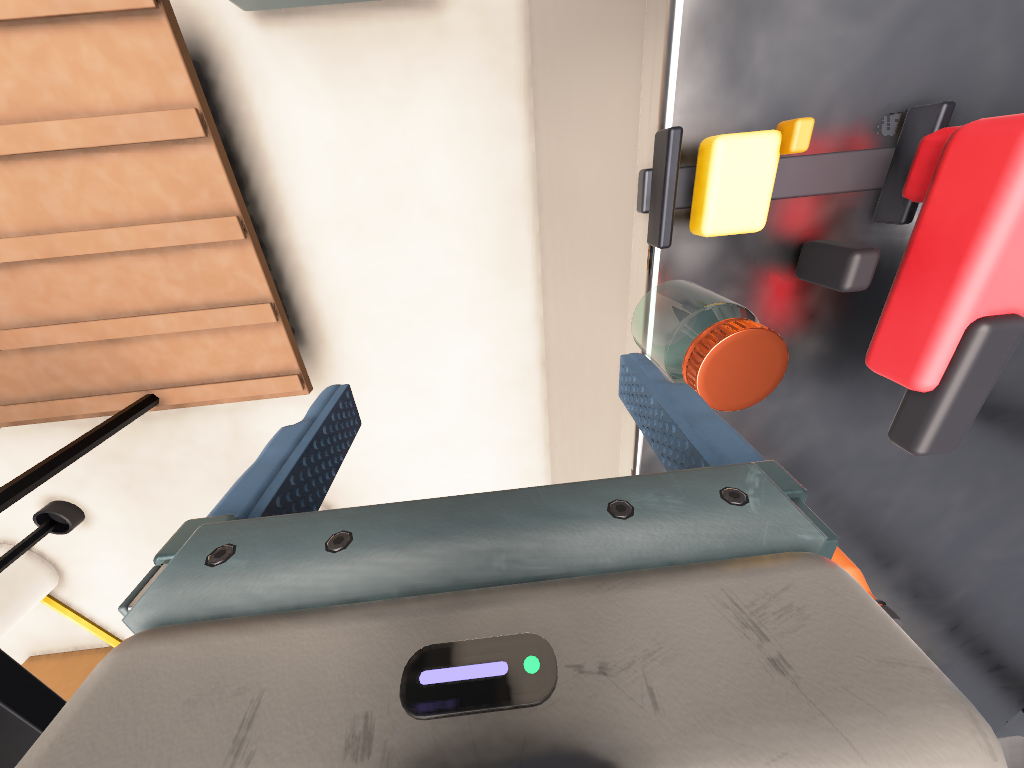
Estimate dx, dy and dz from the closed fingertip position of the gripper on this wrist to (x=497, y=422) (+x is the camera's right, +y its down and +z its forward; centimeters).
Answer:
(-4.2, 13.5, 121.8)

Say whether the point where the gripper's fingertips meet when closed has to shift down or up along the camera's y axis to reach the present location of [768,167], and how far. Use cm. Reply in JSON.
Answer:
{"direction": "up", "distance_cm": 13.9}

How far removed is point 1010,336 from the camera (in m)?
0.24

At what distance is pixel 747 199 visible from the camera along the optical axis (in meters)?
0.25

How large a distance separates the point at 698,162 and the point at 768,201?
5.2 centimetres

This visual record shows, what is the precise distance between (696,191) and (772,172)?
4.4cm

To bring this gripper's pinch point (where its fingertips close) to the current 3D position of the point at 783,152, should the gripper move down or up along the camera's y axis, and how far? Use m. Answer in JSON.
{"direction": "up", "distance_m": 0.145}

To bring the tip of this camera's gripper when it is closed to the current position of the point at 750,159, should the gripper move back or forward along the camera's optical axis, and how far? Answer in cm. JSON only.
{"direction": "forward", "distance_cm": 7.8}

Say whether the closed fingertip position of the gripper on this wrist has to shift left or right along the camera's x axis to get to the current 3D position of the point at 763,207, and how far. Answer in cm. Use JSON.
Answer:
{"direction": "right", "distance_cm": 17.6}

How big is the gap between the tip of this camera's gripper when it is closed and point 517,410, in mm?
1204

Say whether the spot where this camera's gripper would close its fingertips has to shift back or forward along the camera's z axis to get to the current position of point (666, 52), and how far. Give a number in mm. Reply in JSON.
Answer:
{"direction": "forward", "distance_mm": 88}

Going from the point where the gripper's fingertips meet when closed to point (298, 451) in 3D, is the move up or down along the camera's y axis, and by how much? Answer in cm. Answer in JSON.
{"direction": "down", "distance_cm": 1.8}

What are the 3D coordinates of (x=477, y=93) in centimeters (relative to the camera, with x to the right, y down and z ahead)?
(-8.4, -70.3, 93.8)

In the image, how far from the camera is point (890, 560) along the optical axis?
515 millimetres

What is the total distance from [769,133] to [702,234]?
6.4cm

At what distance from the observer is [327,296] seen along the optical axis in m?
1.14

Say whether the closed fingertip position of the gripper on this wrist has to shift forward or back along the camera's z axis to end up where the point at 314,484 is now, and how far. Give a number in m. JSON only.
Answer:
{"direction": "back", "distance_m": 0.043}

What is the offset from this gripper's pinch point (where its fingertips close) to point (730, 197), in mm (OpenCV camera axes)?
(151, -123, 87)

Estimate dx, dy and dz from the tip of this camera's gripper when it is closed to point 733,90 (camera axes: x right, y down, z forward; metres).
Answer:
(0.159, -0.199, 0.097)

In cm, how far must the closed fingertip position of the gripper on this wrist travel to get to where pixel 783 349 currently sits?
18.8
